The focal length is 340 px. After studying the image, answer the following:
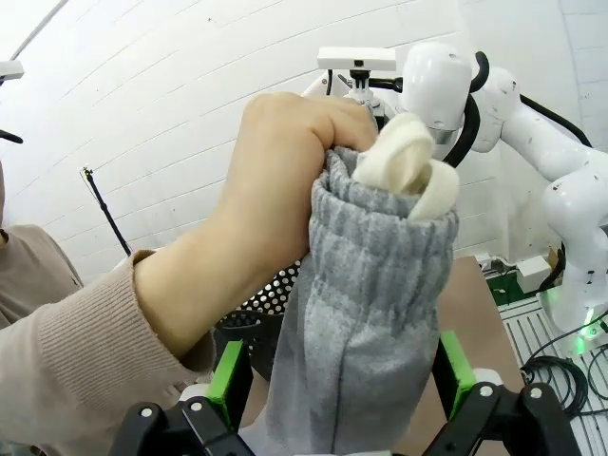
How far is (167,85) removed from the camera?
165.2cm

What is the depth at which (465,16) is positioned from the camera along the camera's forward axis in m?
1.292

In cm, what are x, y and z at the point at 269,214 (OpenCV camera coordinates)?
(-1.4, -0.8, 14.9)

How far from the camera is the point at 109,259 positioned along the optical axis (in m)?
2.252

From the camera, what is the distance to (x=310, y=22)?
1447 mm

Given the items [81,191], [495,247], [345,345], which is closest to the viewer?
[345,345]

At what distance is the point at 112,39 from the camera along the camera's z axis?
1542 mm

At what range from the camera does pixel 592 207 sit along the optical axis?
42.8 cm

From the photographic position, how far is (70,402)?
0.510 ft

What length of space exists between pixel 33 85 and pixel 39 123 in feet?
0.912

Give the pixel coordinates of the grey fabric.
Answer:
(365,314)

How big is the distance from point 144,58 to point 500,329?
198.4cm

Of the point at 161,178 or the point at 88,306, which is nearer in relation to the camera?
the point at 88,306

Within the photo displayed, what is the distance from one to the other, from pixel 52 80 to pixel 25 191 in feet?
3.255

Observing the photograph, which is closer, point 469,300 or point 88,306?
point 88,306

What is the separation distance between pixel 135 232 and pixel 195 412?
7.450 feet

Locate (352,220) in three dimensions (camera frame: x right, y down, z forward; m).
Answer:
(0.015, -0.003, 0.101)

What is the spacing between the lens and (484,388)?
0.288 feet
